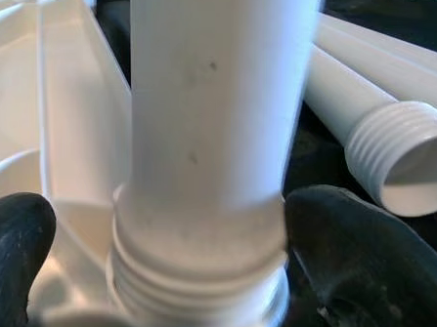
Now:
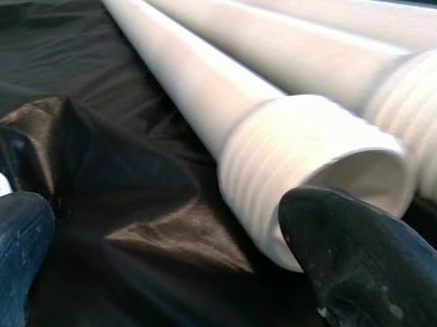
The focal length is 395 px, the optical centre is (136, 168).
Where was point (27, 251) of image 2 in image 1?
on the gripper
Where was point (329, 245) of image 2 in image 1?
on the gripper
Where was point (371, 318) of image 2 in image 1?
on the gripper
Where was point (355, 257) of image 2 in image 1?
on the gripper
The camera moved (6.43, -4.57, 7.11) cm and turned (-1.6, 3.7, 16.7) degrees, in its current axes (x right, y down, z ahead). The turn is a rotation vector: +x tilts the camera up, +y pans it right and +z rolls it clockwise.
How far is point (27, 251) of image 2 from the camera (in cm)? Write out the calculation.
Match in image 1: it moves with the camera, so can't triangulate
Depth ≈ 8.1 cm
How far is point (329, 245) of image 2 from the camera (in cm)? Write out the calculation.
Match in image 1: it moves with the camera, so can't triangulate
Depth ≈ 7.9 cm
